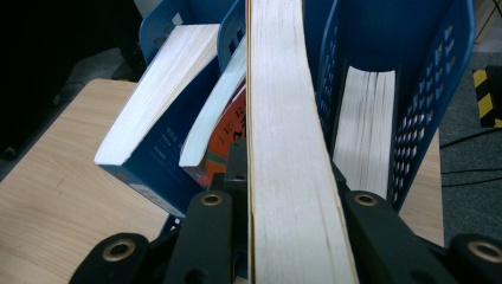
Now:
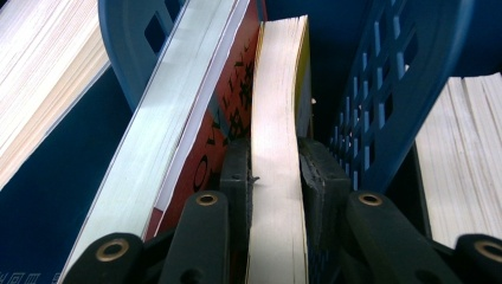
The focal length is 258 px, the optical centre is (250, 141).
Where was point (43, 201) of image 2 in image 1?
[184, 106]
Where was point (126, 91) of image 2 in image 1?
[220, 66]
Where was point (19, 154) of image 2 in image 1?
[182, 85]
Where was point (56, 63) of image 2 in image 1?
[192, 57]
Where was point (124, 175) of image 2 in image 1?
[218, 93]
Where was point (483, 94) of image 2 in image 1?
[384, 80]
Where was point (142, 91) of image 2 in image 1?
[225, 67]
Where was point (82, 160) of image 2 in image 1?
[197, 95]
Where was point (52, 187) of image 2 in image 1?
[187, 102]
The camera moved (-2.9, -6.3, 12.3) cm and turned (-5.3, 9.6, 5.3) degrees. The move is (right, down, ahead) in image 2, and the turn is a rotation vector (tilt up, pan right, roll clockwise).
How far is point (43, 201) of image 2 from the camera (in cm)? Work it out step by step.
Same point in image 1: (184, 106)
Lens distortion: small
Without the rotation = (184, 106) rotated by (5.3, -9.6, -5.3) degrees = (129, 87)
Shift in y = 87 - 201 = -114 px
Pixels from centre = 87 - 141 = -54 px
Depth = (focal length * move down - pixels from centre * move ahead) / shift = (258 * (-6.3) - (-54) * 12.3) / (-114) = (-1625.4 - (-664.2)) / (-114) = -961.2 / (-114) = 8.4 cm
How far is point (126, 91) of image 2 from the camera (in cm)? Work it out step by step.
Same point in image 1: (220, 66)
Lens distortion: small
Without the rotation = (220, 66) rotated by (5.3, -9.6, -5.3) degrees = (165, 41)
Shift in y = 41 - 91 = -50 px
Pixels from centre = 41 - 141 = -100 px
Depth = (focal length * move down - pixels from centre * move ahead) / shift = (258 * (-6.3) - (-100) * 12.3) / (-50) = (-1625.4 - (-1230)) / (-50) = -395.4 / (-50) = 7.9 cm
